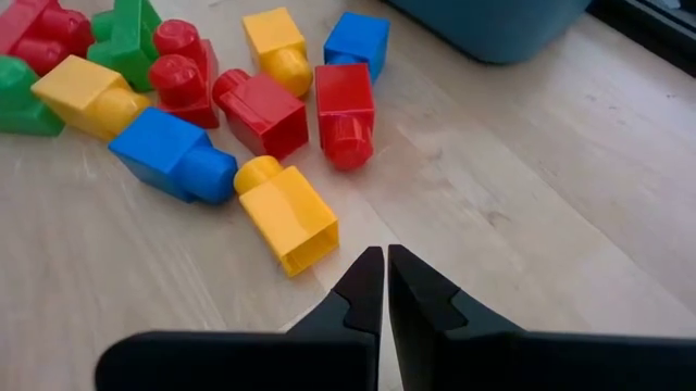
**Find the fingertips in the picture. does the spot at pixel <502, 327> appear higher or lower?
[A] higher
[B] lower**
[B] lower

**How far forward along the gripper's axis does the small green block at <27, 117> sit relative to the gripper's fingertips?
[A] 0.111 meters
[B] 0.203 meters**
[A] 0.111 meters

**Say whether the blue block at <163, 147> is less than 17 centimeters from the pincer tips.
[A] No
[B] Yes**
[B] Yes

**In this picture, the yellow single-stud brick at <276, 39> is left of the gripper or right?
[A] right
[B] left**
[B] left

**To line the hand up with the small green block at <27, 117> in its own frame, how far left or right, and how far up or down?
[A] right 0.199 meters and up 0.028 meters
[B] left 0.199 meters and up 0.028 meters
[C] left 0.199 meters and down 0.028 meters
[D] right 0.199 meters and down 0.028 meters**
[B] left 0.199 meters and up 0.028 meters

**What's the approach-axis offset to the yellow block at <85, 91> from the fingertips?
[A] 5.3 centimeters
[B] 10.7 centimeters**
[B] 10.7 centimeters

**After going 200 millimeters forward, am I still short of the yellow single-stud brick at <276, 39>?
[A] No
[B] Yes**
[A] No

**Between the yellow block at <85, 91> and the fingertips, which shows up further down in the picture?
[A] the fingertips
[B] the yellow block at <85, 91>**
[A] the fingertips

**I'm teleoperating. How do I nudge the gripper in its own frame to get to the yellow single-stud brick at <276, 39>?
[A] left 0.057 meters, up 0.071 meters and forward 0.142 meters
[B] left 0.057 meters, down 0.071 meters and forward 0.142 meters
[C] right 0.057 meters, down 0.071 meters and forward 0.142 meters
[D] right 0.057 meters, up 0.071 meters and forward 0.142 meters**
[A] left 0.057 meters, up 0.071 meters and forward 0.142 meters

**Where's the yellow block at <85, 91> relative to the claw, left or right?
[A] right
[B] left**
[B] left

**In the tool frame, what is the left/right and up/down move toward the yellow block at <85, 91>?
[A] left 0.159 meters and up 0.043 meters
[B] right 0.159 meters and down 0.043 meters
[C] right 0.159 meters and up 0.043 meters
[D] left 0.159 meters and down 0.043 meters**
[A] left 0.159 meters and up 0.043 meters

